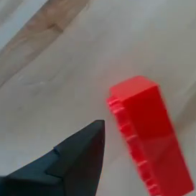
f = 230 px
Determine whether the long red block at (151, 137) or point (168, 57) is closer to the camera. That's the long red block at (151, 137).
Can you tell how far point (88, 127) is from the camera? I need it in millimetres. It's about 97 mm away.
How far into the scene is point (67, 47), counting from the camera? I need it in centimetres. Somewhere near 13.0 cm.
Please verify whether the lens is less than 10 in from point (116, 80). Yes.
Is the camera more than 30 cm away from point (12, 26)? No.
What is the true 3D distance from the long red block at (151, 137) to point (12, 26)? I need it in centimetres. Straight line: 9.0 cm.
